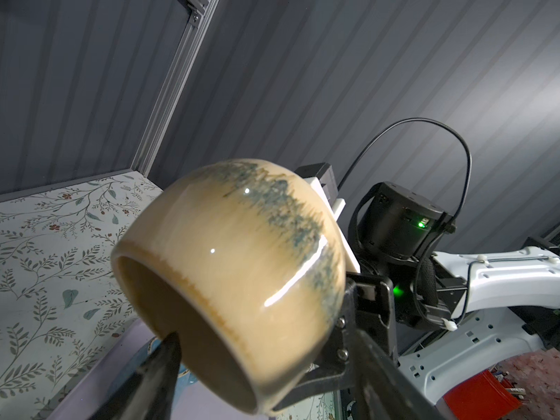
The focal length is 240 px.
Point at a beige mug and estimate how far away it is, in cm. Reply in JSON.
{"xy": [229, 257], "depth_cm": 7.4}
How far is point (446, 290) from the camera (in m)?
0.25
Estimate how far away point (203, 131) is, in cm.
68.4
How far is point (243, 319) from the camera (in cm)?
7.1
